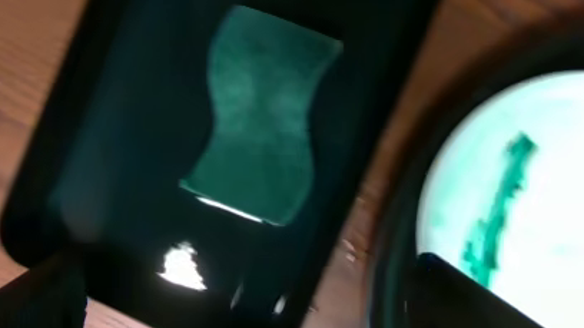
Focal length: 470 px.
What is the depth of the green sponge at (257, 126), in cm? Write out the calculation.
True size ≈ 11.8 cm
Endpoints: (238, 213), (282, 19)
Apparent size = √((282 - 238)² + (213 - 19)²) = 199 px
Distance = focal length × true size / apparent size = 470 × 11.8 / 199 = 27.9 cm
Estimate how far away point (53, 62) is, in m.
0.313
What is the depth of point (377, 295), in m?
0.281
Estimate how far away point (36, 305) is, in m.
0.076
